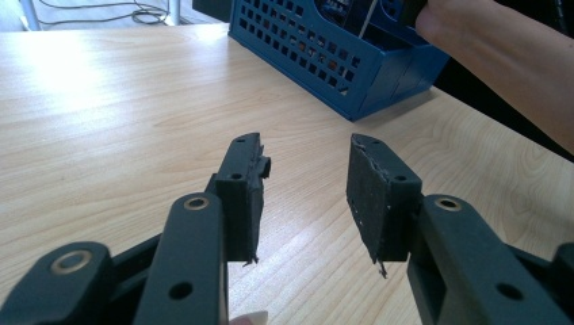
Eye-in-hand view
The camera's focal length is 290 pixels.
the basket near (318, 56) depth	14 inches
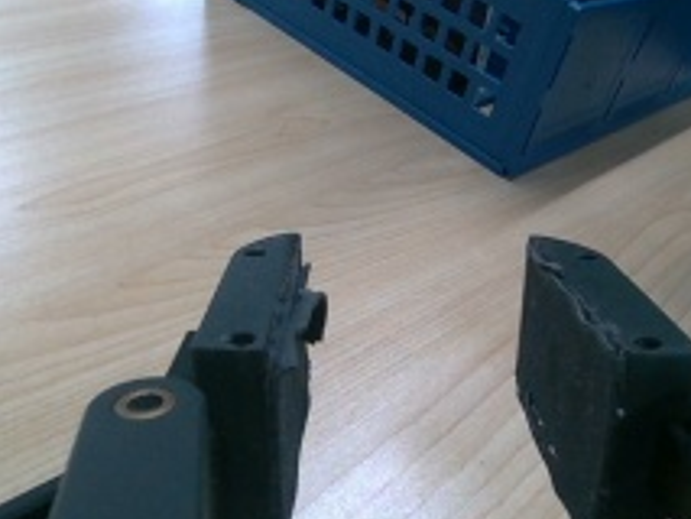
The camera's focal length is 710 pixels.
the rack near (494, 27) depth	13 inches
